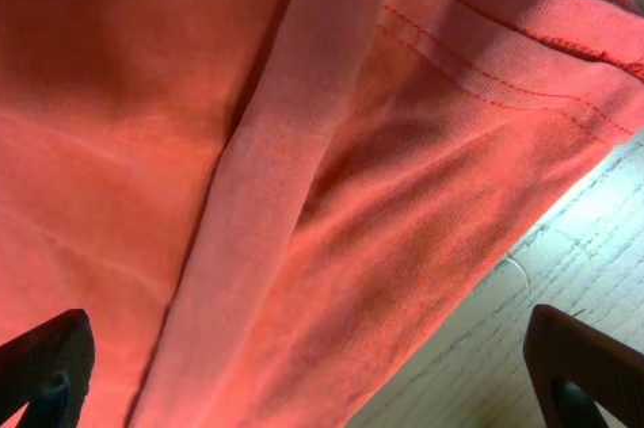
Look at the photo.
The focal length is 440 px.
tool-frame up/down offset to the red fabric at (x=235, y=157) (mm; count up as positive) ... 15
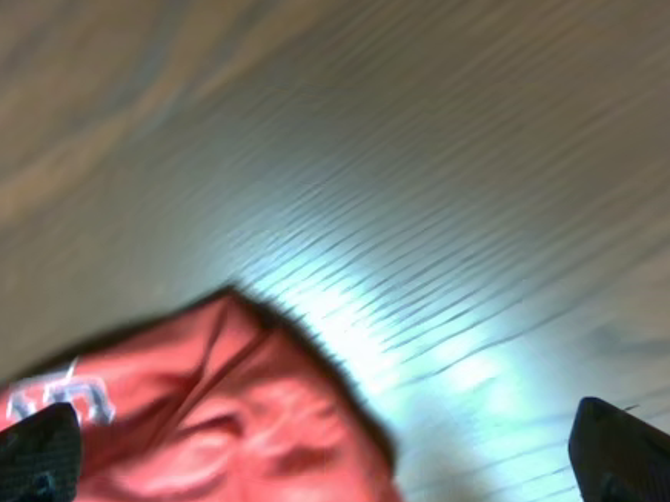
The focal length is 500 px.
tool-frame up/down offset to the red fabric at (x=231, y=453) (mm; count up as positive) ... -102
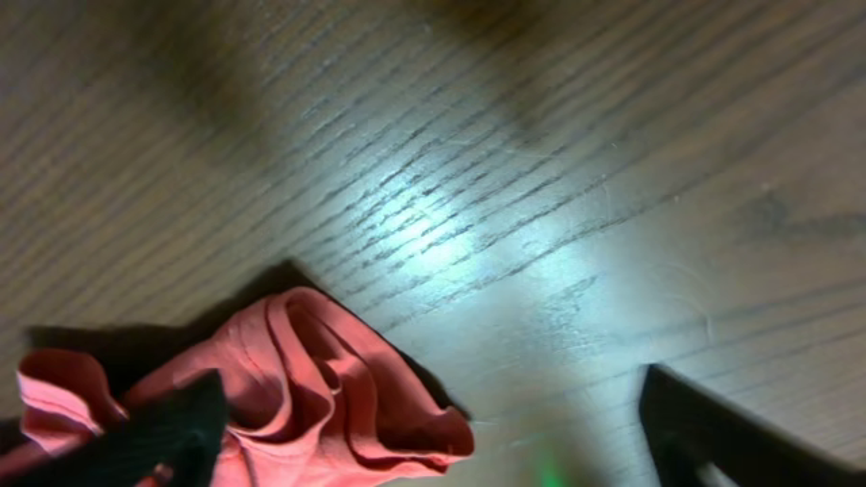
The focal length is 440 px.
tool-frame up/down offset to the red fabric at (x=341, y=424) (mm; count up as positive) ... -52
